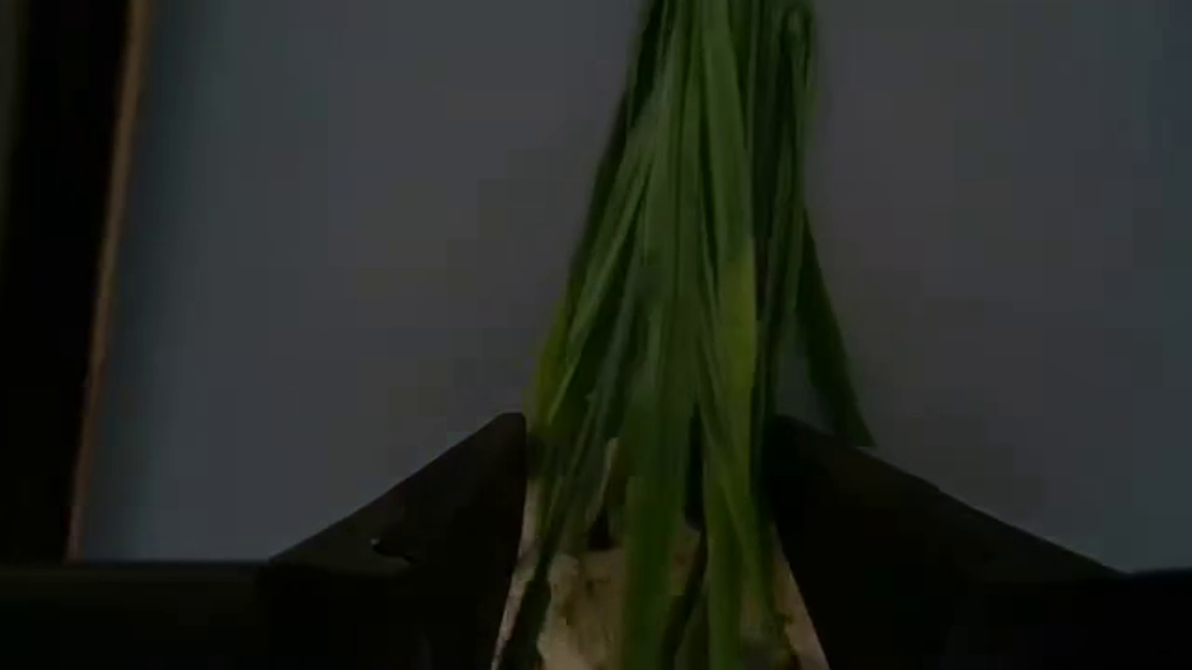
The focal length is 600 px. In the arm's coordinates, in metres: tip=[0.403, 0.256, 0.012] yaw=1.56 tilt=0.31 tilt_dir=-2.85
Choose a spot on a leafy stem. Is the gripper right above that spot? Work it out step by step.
Leafy stem: pixel (680, 373)
Where the gripper would land: (655, 445)
Error right in the picture ≈ 0.004 m
Error up in the picture ≈ 0.014 m
Picture right, in the arm's axes = (cos(yaw), sin(yaw)) = (cos(1.56), sin(1.56)) = (0.011, 1.000)
Picture up, in the arm's axes = (-sin(yaw), cos(yaw)) = (-1.000, 0.011)
Move = error right * picture right + error up * picture up = 0.004 * (0.011, 1.000) + 0.014 * (-1.000, 0.011) = (-0.014, 0.004) m
Goal = tip + move = (0.403, 0.256) + (-0.014, 0.004) = (0.389, 0.260) m
Distance to move = sqrt((-0.014)^2 + 0.004^2) = 0.015 m
Lined up (within 0.02 m)? 0.015 < 0.02, so yes
